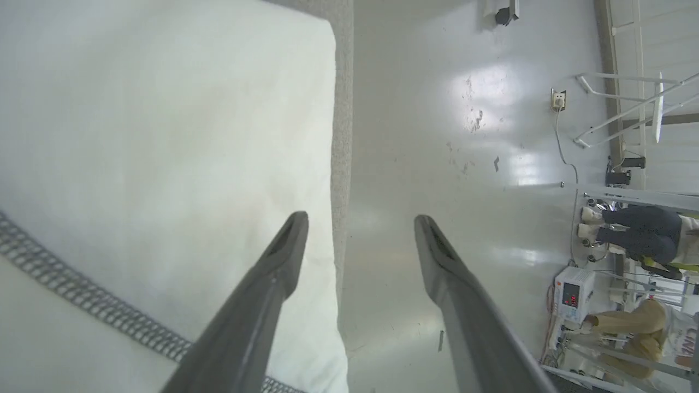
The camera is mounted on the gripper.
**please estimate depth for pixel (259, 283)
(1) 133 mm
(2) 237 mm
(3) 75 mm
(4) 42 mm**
3

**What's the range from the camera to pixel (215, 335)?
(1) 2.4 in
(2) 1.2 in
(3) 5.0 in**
1

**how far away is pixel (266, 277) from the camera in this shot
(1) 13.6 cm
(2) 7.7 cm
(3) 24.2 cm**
2

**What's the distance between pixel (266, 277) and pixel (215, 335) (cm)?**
2.0 cm

